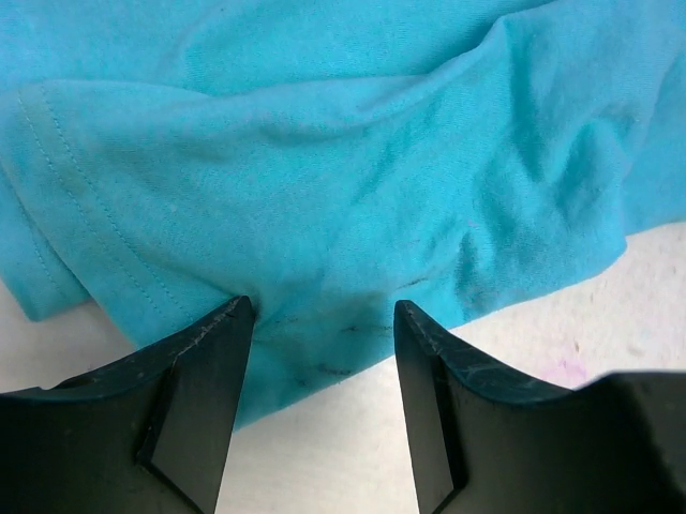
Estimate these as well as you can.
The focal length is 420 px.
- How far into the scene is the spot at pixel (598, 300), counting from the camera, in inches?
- Around 7.6 inches.
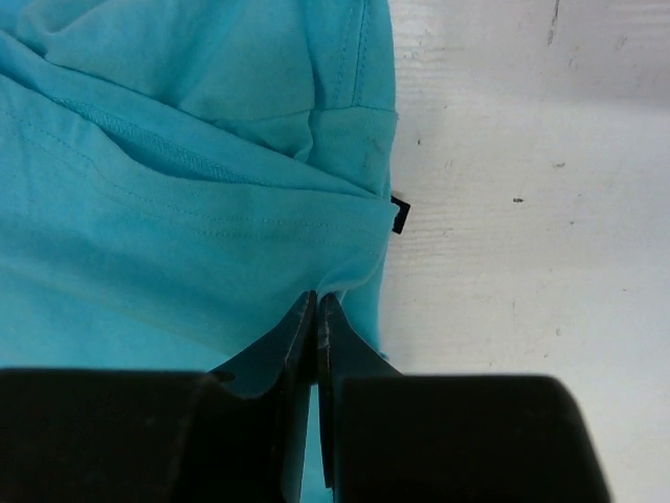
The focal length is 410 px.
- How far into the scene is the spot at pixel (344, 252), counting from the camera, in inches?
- Around 6.5 inches.
